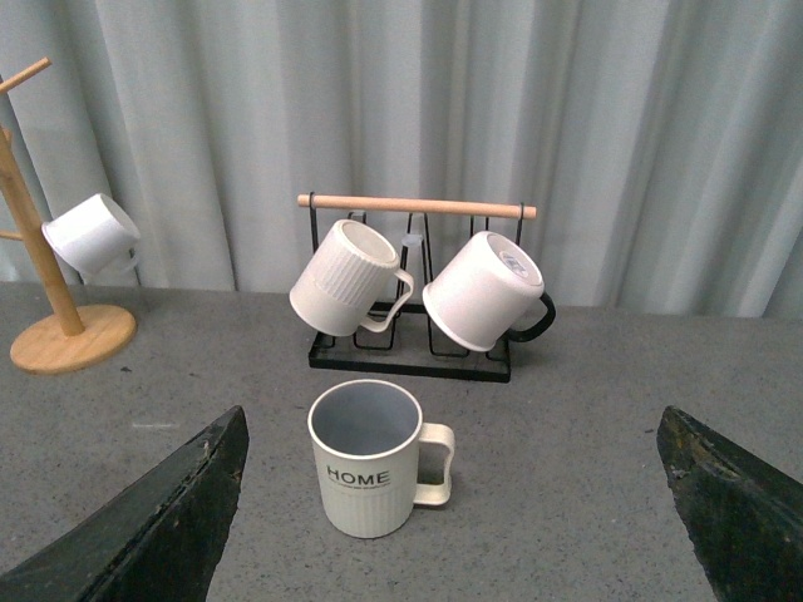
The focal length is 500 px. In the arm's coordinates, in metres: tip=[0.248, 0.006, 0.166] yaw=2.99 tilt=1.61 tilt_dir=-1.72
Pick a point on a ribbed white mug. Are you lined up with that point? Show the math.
Ribbed white mug: pixel (345, 280)
Where the gripper would land if it went straight down: below the image
Offset right in the image ≈ -0.068 m
Offset up in the image ≈ 0.356 m
Image right, in the arm's axes = (cos(yaw), sin(yaw)) = (cos(2.99), sin(2.99)) = (-0.989, 0.151)
Image up, in the arm's axes = (-sin(yaw), cos(yaw)) = (-0.151, -0.989)
Move = offset right × image right + offset up × image up = -0.068 × (-0.989, 0.151) + 0.356 × (-0.151, -0.989) = (0.013, -0.362) m
Goal = tip + move = (0.248, 0.006) + (0.013, -0.362) = (0.261, -0.356) m
Length of the move = √(0.013² + (-0.362)²) = 0.362 m
Lined up (within 0.02 m)? 0.362 ≥ 0.02, so no
